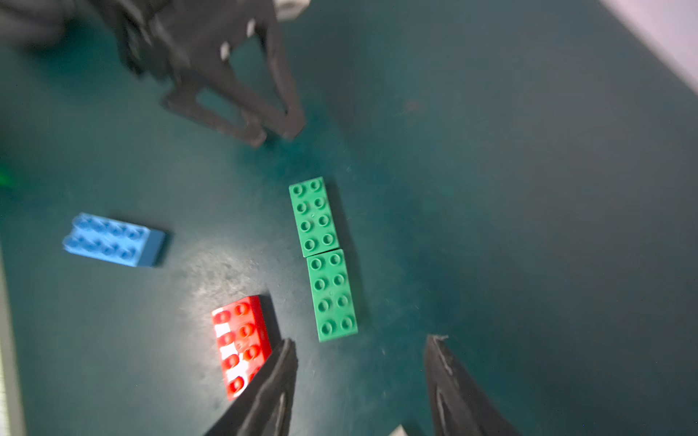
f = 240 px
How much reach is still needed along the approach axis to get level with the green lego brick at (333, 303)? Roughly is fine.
10 cm.

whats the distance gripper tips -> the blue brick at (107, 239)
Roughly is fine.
26 cm.

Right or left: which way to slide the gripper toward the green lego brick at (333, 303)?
Left.

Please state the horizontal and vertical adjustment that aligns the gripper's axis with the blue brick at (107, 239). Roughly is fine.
Left by 23 cm; down by 3 cm.

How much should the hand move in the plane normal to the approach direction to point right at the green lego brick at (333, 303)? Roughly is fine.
Left by 2 cm; down by 7 cm.

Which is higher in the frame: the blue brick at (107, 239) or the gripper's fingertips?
The blue brick at (107, 239).

